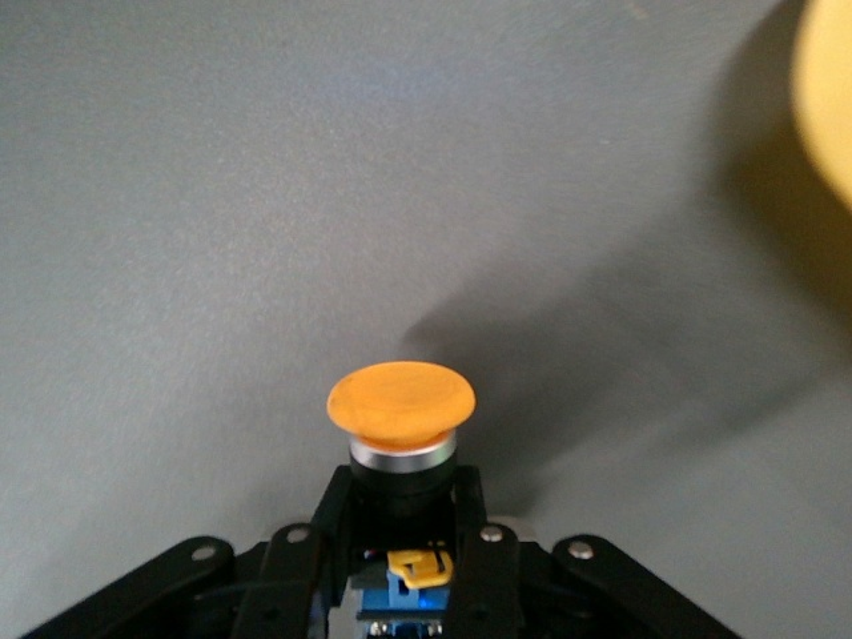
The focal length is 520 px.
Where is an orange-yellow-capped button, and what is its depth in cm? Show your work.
Pixel: (397, 405)
Endpoints: (328, 405), (474, 405)
Apparent span = 474 - 328 = 146 px
Real span ≈ 3.7 cm
Depth = focal length * real span / apparent span = 520 * 3.7 / 146 = 13.2 cm
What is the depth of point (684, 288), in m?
0.14
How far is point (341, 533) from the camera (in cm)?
12.8
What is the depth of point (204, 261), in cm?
15.5
